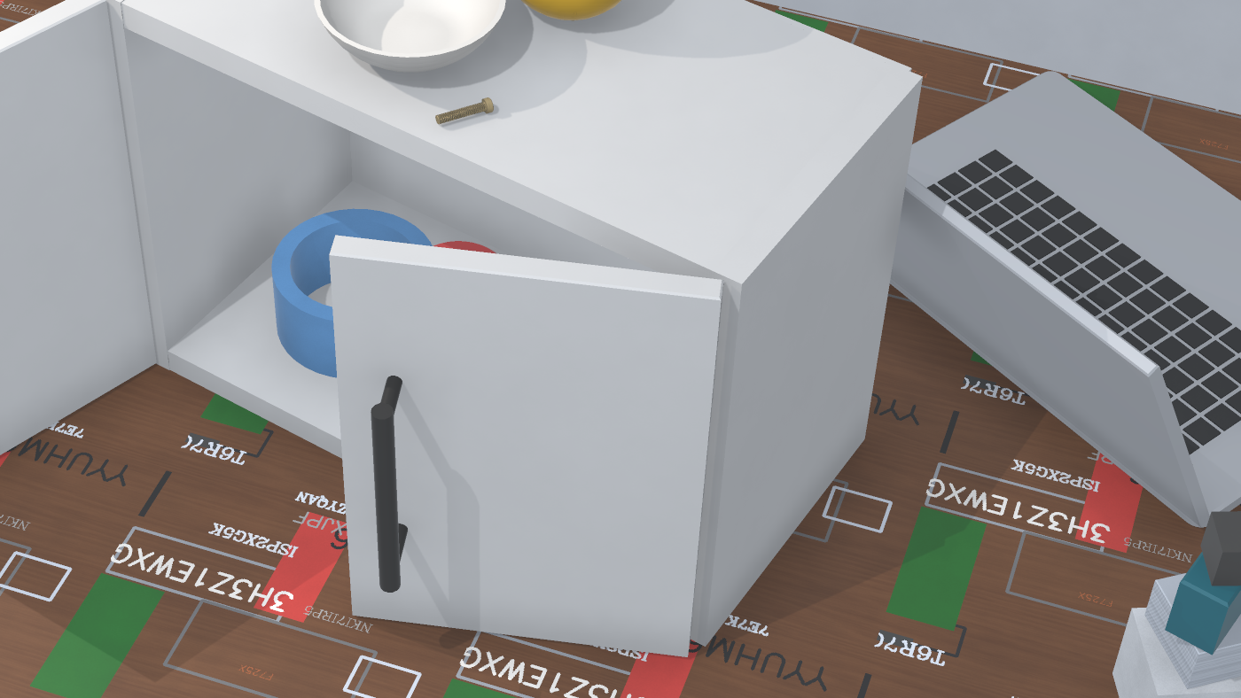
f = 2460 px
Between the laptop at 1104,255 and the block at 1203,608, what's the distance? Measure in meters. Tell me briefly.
roughly 0.41 m
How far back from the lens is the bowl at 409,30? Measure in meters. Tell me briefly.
I'd estimate 1.27 m.
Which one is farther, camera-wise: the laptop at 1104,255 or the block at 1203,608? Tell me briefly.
It's the laptop.
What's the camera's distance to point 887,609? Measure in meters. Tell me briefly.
It's 1.38 m away.
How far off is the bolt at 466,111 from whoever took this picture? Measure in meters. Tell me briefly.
1.23 m or so.
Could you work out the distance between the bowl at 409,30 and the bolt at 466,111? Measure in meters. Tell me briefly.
I'd say 0.07 m.
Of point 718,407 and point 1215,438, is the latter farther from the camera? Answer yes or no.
yes
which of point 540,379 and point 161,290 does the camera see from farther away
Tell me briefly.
It would be point 161,290.
